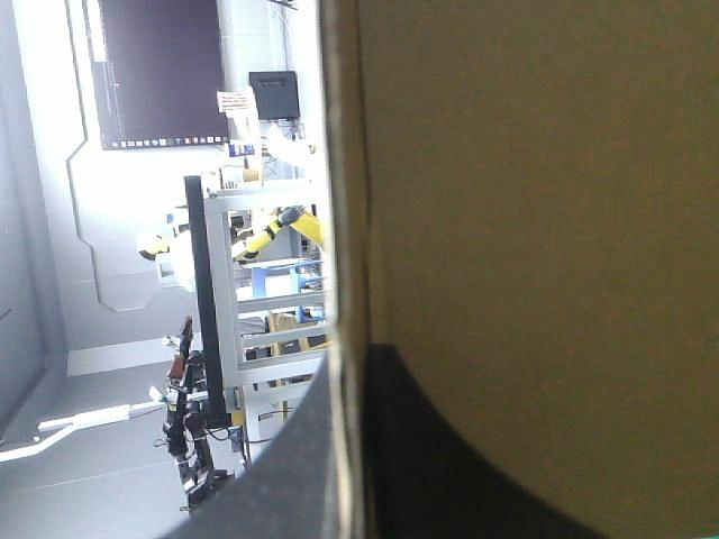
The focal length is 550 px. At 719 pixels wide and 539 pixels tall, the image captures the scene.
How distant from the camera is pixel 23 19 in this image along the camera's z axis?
16.474ft

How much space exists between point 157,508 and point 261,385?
2.148m

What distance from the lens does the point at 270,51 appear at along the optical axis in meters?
5.437

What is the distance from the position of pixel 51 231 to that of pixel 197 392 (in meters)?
4.343

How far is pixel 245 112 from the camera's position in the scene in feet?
12.036

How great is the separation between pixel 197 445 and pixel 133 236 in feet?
13.663

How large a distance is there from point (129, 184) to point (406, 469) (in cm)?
599.2

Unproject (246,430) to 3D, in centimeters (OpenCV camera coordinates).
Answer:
(-45.1, 78.6, 231.7)

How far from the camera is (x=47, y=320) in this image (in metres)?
5.683

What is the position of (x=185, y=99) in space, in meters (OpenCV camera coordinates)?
(-1.663, -1.402, 5.487)

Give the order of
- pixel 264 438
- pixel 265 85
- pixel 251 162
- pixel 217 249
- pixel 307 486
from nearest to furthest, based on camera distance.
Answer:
1. pixel 307 486
2. pixel 217 249
3. pixel 264 438
4. pixel 251 162
5. pixel 265 85

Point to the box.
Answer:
(539, 168)

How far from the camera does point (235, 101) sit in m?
3.637

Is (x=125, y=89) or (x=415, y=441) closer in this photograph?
(x=415, y=441)

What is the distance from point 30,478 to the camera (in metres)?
4.098

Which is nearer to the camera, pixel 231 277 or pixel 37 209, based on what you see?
pixel 231 277

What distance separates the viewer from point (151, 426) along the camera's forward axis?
184.53 inches

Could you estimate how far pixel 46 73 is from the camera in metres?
5.175
